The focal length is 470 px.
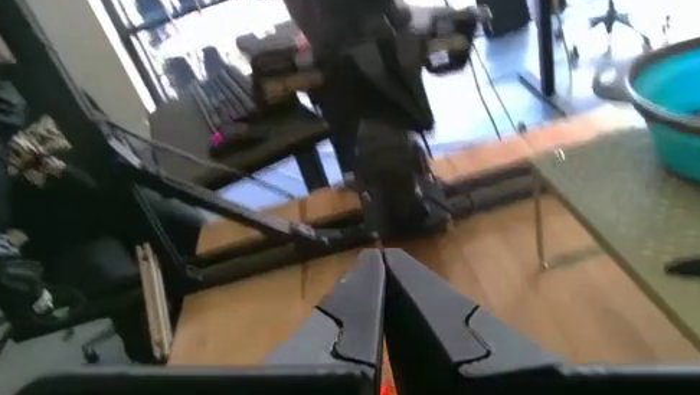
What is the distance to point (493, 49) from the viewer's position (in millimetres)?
3439

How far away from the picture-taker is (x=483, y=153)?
2.647 feet

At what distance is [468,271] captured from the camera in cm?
60.7

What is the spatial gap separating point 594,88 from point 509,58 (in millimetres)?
3080

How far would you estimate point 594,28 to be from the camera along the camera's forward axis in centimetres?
313.8

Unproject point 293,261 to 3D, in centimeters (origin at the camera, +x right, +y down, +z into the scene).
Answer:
(-8.7, 9.8, 71.4)

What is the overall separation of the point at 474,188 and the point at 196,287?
0.46m

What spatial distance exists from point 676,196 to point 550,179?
0.343 ft

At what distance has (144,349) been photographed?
697mm

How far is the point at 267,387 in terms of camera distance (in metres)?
0.03

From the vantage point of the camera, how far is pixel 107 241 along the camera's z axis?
68.5 centimetres

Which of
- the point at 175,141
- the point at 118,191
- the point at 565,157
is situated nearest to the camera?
the point at 565,157

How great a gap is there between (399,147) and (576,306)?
28.3cm

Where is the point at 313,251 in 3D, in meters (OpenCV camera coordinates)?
(-0.055, 0.081, 0.703)

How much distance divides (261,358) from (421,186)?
326 millimetres

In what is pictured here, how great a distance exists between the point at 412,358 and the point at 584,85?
2973 millimetres

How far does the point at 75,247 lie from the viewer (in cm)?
70.4

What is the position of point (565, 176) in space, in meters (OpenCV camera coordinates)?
(0.213, -0.021, 0.461)

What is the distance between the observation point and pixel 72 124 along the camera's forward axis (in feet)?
1.80

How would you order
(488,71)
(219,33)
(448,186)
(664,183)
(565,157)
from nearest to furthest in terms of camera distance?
(664,183) < (565,157) < (448,186) < (488,71) < (219,33)

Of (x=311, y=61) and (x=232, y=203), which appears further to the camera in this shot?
(x=232, y=203)

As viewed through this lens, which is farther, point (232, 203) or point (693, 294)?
point (232, 203)

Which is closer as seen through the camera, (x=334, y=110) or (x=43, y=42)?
(x=334, y=110)
